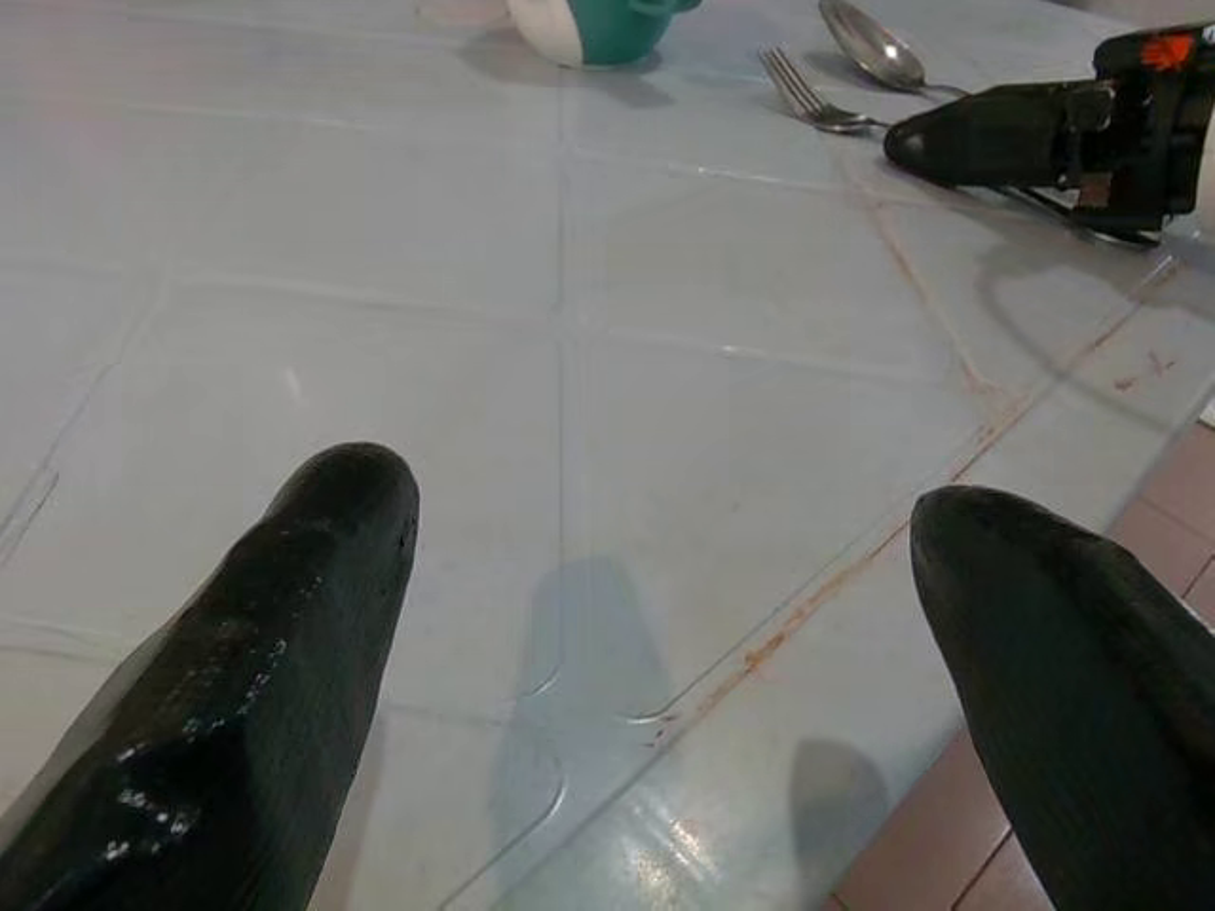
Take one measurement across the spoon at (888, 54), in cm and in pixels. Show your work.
True size: about 2.0 cm
Edges: (873, 76), (899, 39)
Apparent size = sqrt((899 - 873)^2 + (76 - 39)^2) = 45 px
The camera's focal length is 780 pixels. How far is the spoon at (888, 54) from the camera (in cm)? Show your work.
Depth = focal length * true size / apparent size = 780 * 2.0 / 45 = 34.7 cm
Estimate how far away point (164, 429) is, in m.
0.171
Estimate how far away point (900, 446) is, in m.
0.188
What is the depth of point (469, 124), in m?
0.289
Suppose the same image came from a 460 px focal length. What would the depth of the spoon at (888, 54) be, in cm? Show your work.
Depth = focal length * true size / apparent size = 460 * 2.0 / 45 = 20.4 cm
